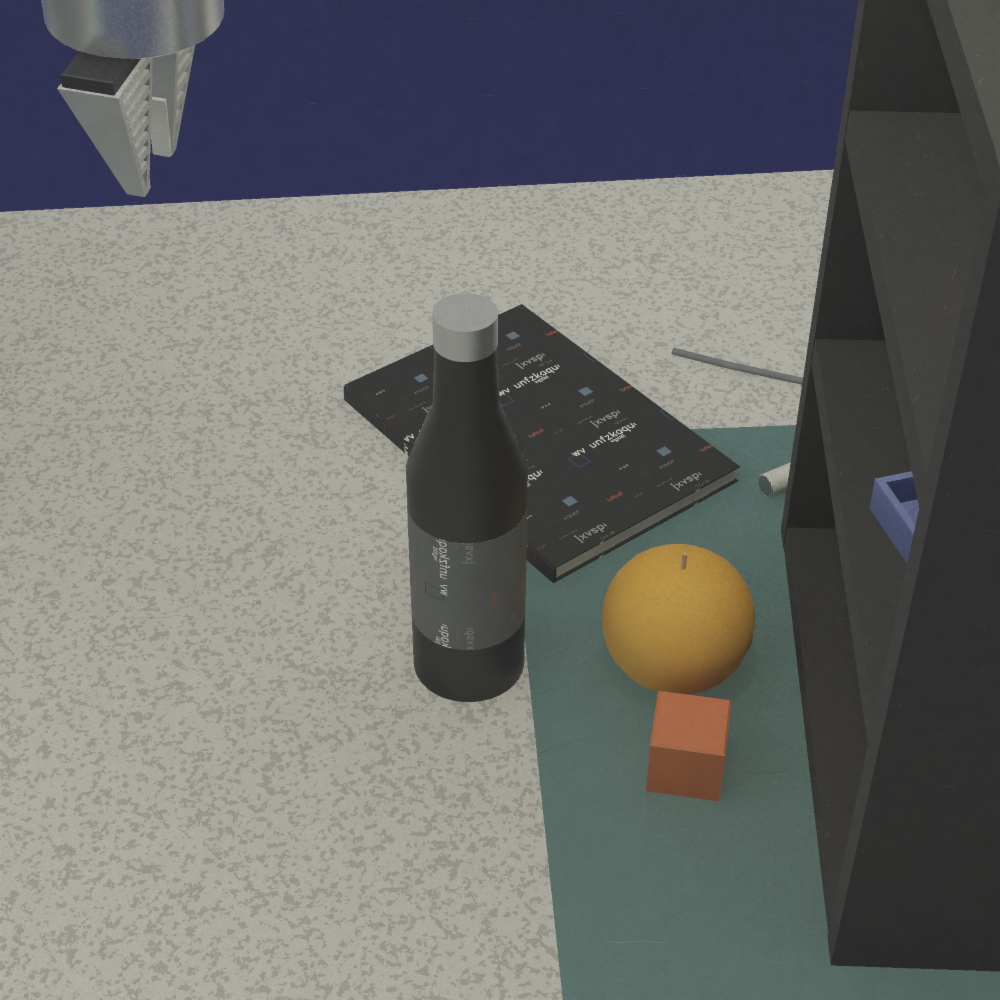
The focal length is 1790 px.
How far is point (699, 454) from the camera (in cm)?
107.9
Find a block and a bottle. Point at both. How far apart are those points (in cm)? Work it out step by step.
Block: pixel (688, 745), depth: about 87.6 cm
Bottle: pixel (467, 516), depth: about 85.8 cm
Gap in the image plane: about 15.6 cm
Depth gap = 87.6 - 85.8 = 1.8 cm
Straight-line distance = sqrt(gap in the image plane^2 + depth gap^2) = sqrt(15.6^2 + 1.8^2) = 15.7 cm
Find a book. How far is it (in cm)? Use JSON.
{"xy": [568, 441], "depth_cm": 108.8}
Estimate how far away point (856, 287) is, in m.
0.91
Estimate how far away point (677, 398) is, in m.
1.14
